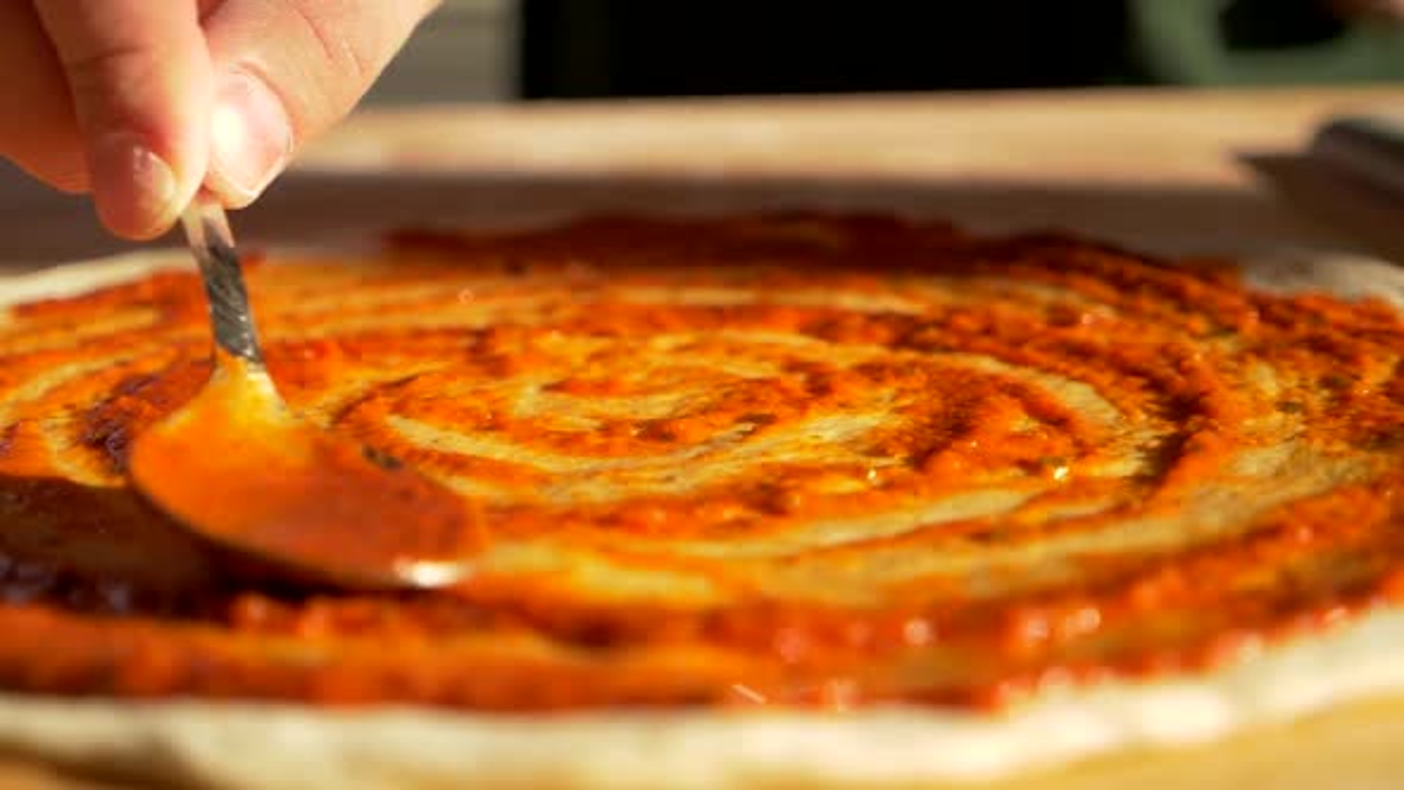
Answer this for the image: the surface at column 605, row 336 closer to the camera than the surface at column 1003, row 534? (Y/N) -> N
Looking at this photo, what's the depth of the metal spoon seen at column 286, row 467? -> Approx. 34.6 cm
The surface at column 1221, row 588 — depth? -> Approx. 32.5 cm
The surface at column 343, row 591 is how far from the camera? -> Approx. 32.3 cm
